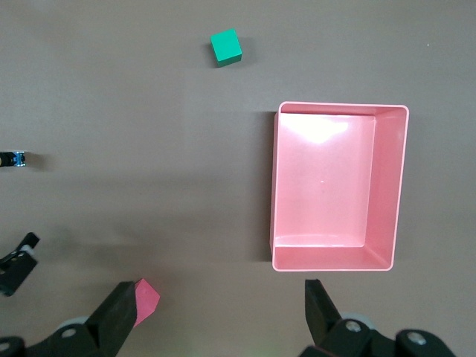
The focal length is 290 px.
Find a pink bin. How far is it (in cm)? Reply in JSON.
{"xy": [338, 261], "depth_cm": 59.3}
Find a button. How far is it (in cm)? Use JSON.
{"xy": [14, 159], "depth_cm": 56.9}
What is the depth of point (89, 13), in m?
0.566
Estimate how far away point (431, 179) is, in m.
0.640
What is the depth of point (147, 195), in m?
0.626
